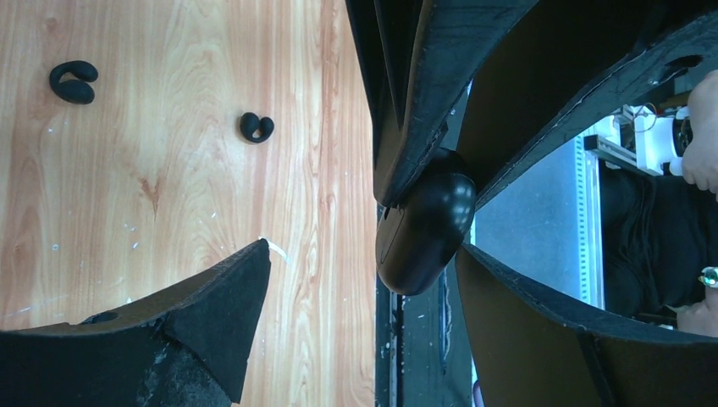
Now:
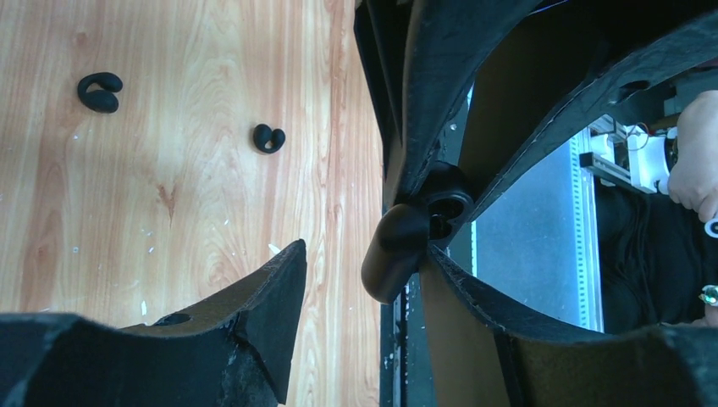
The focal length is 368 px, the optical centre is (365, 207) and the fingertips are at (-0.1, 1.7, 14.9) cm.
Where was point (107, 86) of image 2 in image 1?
[81, 75]
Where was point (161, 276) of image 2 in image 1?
[146, 272]
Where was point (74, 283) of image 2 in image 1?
[55, 281]
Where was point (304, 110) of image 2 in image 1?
[294, 97]
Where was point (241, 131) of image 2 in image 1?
[227, 120]
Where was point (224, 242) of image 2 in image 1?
[212, 236]
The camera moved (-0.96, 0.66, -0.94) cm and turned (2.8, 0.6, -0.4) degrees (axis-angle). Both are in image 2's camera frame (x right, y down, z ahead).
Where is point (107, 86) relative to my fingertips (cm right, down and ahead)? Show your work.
Match in image 1: (81, 75)
Lens distortion: small
With the camera's turn undone = (81, 75) rotated by (-2.8, -0.6, 0.4) degrees = (80, 92)
Disparity in x = 80 - 107 = -27 px
Pixels from centre = 80 - 365 = -285 px
Depth = (focal length * move right - pixels from centre * move ahead) / disparity = (368 * (-0.96) - (-285) * (-0.94)) / (-27) = (-353.28 - 267.9) / (-27) = -621.18 / (-27) = 23.0 cm
Right of the camera ~ -16.4 cm
Down from the camera ~ -7.7 cm
From the fingertips = (right, down, depth) - fingertips = (-16.4, -7.7, 23.0) - (-0.1, 1.7, 14.9) = (-16.3, -9.4, 8.1) cm
Would the fingertips close on that exact spot? no
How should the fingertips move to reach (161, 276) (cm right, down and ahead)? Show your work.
Match in image 1: (146, 272)
Lens distortion: small
With the camera's turn undone = (146, 272) rotated by (-2.8, -0.6, 0.4) degrees = (138, 290)
Disparity in x = 138 - 161 = -23 px
Pixels from centre = 138 - 365 = -227 px
Depth = (focal length * move right - pixels from centre * move ahead) / disparity = (368 * (-0.96) - (-227) * (-0.94)) / (-23) = (-353.28 - 213.38) / (-23) = -566.66 / (-23) = 24.6 cm
Right of the camera ~ -13.8 cm
Down from the camera ~ 4.7 cm
From the fingertips = (right, down, depth) - fingertips = (-13.8, 4.7, 24.6) - (-0.1, 1.7, 14.9) = (-13.7, 3.0, 9.7) cm
Would the fingertips close on that exact spot? no
